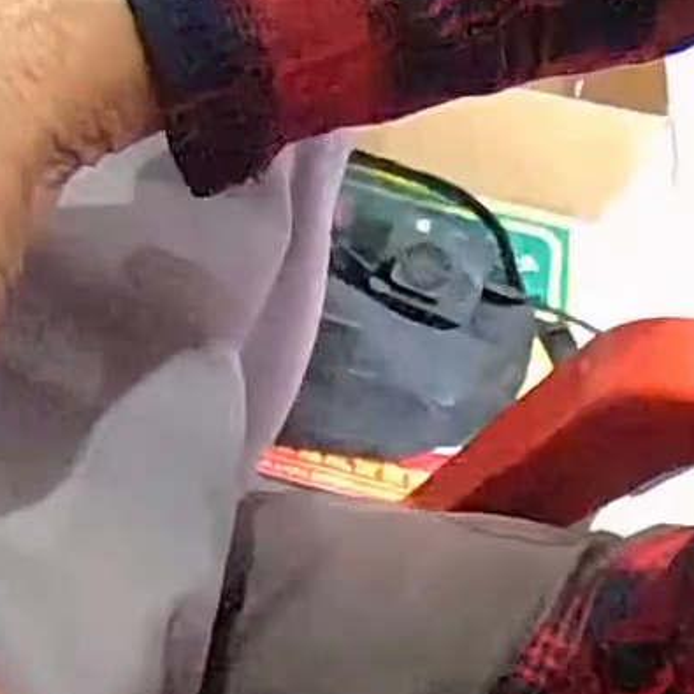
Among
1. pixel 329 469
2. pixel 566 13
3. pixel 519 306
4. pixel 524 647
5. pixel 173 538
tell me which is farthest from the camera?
pixel 519 306

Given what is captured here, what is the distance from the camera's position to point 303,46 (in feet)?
0.645

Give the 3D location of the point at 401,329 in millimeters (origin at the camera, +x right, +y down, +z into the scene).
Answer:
(37, -13, 747)

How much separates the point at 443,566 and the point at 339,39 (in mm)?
225

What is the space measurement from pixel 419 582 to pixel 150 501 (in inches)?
5.43

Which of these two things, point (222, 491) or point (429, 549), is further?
point (429, 549)

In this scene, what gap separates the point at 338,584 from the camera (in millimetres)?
368

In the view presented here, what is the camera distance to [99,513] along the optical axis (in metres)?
0.255

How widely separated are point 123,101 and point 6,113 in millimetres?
23

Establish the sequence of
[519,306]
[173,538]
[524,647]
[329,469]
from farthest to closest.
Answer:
[519,306]
[329,469]
[524,647]
[173,538]

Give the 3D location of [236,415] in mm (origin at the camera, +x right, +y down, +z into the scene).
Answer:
(-29, 18, 277)

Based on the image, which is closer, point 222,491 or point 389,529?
point 222,491

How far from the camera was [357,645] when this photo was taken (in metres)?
0.360

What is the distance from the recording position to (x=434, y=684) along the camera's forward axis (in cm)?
35.5

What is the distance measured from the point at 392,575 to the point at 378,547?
1.1 centimetres

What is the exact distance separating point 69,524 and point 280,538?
130mm

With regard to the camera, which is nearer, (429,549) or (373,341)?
(429,549)

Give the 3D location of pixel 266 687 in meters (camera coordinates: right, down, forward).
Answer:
(-0.027, 0.111, 0.352)

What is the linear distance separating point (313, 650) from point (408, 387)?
1.276 ft

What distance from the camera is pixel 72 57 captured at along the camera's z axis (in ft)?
0.578

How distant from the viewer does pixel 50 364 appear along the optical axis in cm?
26.7

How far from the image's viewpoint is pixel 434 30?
0.205 meters

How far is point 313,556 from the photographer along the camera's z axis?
0.372 m
